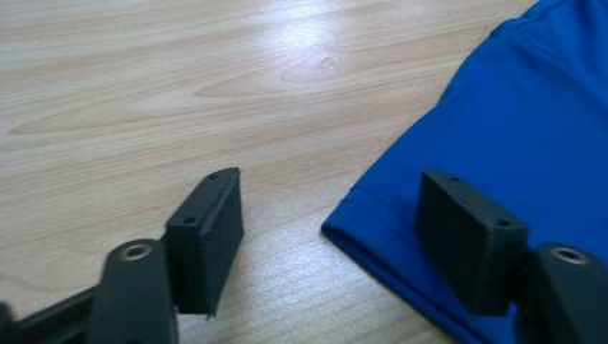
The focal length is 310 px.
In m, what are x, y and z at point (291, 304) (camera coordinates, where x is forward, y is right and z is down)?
(0.095, -0.004, 0.040)

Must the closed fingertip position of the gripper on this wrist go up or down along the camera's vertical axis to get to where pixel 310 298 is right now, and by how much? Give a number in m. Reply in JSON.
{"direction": "down", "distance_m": 0.031}

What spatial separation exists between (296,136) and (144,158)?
60 millimetres

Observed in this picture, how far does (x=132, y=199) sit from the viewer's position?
0.11 meters

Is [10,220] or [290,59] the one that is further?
[290,59]

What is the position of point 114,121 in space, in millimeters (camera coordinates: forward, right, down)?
(131, -81, -22)

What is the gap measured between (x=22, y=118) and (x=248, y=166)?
102mm

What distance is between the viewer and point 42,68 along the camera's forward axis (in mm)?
148

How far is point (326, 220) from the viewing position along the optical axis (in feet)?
0.34

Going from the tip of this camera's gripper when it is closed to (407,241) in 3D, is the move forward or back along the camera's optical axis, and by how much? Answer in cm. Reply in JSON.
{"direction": "back", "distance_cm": 2.4}

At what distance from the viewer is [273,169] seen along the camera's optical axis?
0.12 meters

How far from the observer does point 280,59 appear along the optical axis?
15.2 centimetres

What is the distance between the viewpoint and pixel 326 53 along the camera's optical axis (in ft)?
0.51

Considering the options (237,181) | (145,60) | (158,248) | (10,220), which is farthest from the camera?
(145,60)

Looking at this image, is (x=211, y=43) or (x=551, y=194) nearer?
(x=551, y=194)

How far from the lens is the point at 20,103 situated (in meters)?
0.14

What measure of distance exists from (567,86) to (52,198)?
8.42 inches

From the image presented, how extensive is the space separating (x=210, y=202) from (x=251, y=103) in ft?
0.24

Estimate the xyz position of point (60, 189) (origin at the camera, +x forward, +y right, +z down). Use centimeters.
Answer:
(11.4, -9.0, 0.7)

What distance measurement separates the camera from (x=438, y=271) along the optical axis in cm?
8.6

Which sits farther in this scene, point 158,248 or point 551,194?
point 551,194

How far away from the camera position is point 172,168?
4.69 inches

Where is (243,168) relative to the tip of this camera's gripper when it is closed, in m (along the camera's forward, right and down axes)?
(0.006, -0.033, -0.009)

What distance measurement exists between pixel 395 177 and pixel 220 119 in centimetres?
7.6

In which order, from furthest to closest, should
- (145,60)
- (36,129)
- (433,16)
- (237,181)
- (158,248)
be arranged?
1. (433,16)
2. (145,60)
3. (36,129)
4. (237,181)
5. (158,248)

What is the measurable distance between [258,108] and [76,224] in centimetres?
8.0

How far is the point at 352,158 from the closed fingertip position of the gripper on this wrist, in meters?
0.02
